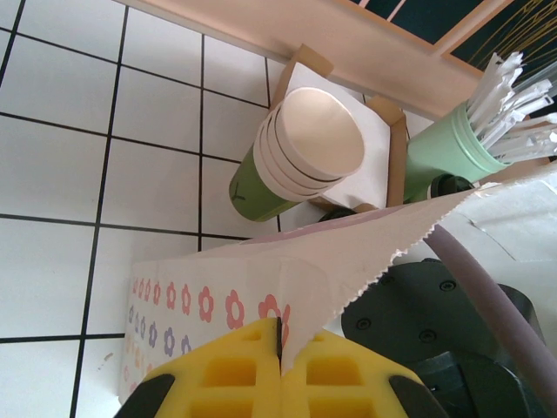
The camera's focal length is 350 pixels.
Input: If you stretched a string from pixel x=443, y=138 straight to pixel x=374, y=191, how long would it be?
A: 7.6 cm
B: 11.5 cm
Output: B
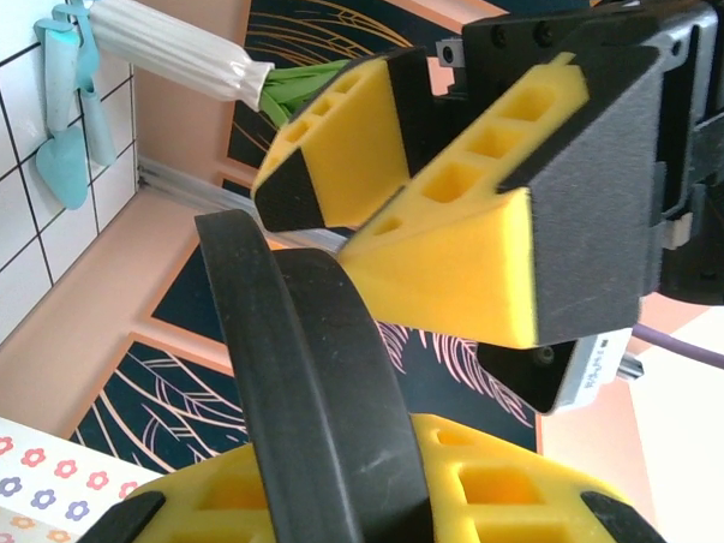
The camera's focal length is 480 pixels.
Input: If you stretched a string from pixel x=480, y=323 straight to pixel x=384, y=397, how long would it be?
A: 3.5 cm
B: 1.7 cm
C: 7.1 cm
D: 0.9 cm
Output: A
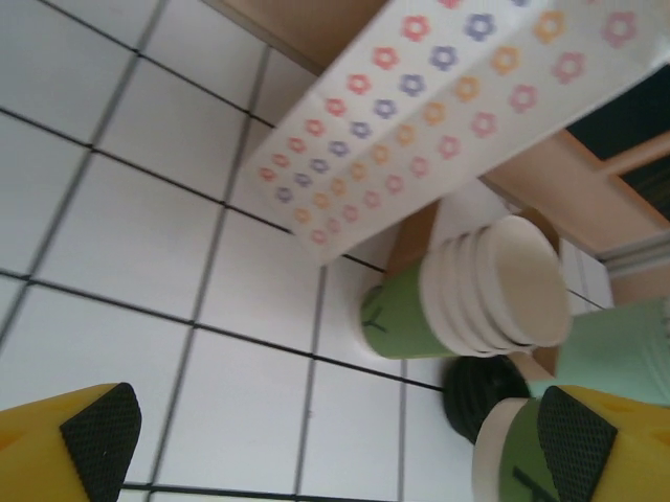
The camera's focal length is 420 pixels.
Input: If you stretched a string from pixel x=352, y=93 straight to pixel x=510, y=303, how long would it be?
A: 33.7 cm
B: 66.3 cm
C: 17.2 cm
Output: C
